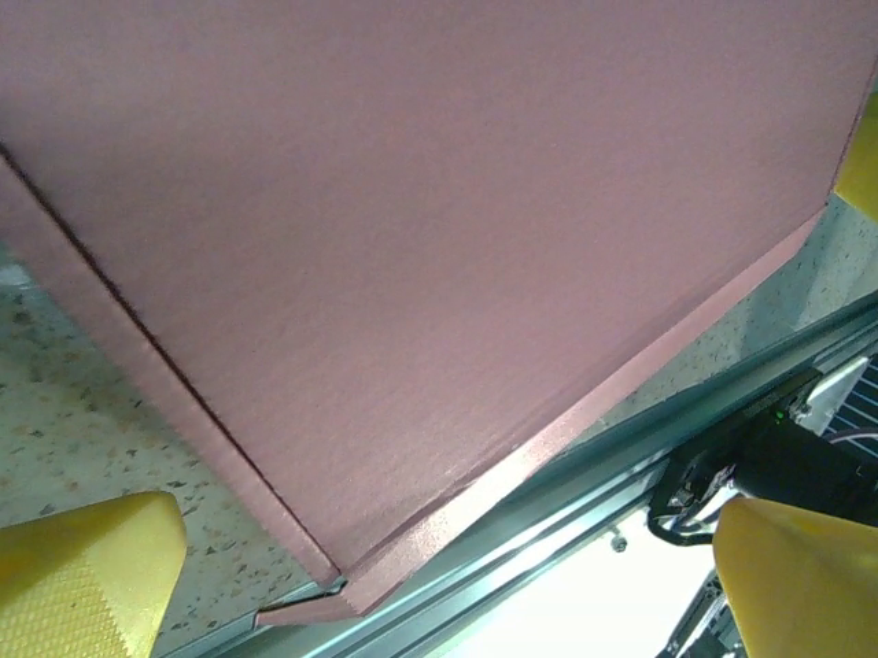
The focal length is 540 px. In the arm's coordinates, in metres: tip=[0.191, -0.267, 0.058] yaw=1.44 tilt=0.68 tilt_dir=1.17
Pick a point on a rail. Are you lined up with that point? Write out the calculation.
Rail: at (618, 473)
Spot straight below the gripper: (319, 377)
Offset right in the image ≈ 0.151 m
Offset up in the image ≈ -0.151 m
Image right, in the arm's axes = (cos(yaw), sin(yaw)) = (cos(1.44), sin(1.44)) = (0.130, 0.991)
Image up, in the arm's axes = (-sin(yaw), cos(yaw)) = (-0.991, 0.130)
Move = offset right × image right + offset up × image up = 0.151 × (0.130, 0.991) + (-0.151) × (-0.991, 0.130) = (0.169, 0.130) m
New position = tip + move = (0.191, -0.267) + (0.169, 0.130) = (0.360, -0.137) m
Distance to move = √(0.169² + 0.130²) = 0.213 m
Lined up (within 0.02 m)? 0.213 ≥ 0.02, so no
